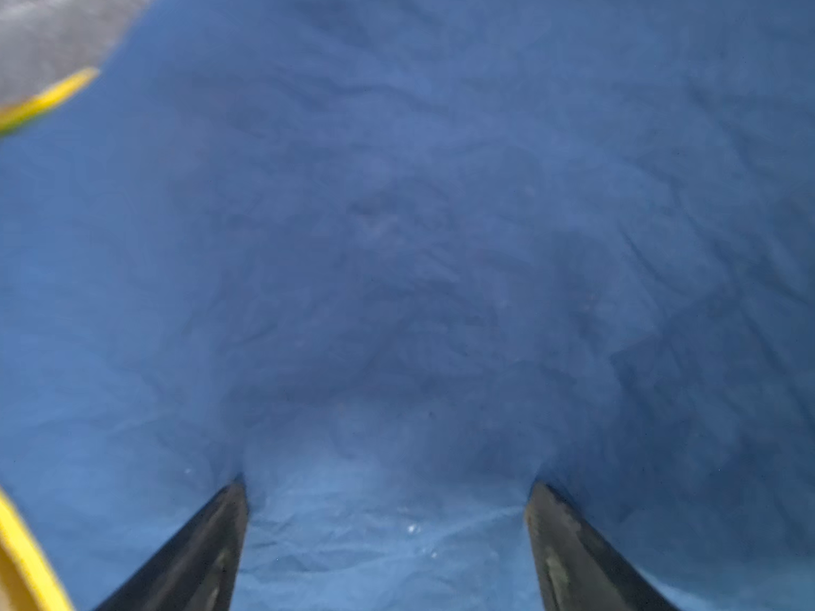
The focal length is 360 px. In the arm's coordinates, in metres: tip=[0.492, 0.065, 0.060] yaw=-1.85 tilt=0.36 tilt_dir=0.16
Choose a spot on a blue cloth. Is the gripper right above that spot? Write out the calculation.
Blue cloth: pixel (175, 262)
Going straight down, the gripper lands at: (381, 506)
Error right in the image ≈ -0.042 m
Error up in the image ≈ 0.060 m
Image right, in the arm's axes = (cos(yaw), sin(yaw)) = (cos(-1.85), sin(-1.85)) = (-0.276, -0.961)
Image up, in the arm's axes = (-sin(yaw), cos(yaw)) = (0.961, -0.276)
Move = error right * image right + error up * image up = -0.042 * (-0.276, -0.961) + 0.060 * (0.961, -0.276) = (0.069, 0.024) m
Goal = tip + move = (0.492, 0.065) + (0.069, 0.024) = (0.561, 0.089) m
Length of the move = sqrt(0.069^2 + 0.024^2) = 0.073 m
Lined up (within 0.02 m)? 0.073 >= 0.02, so no
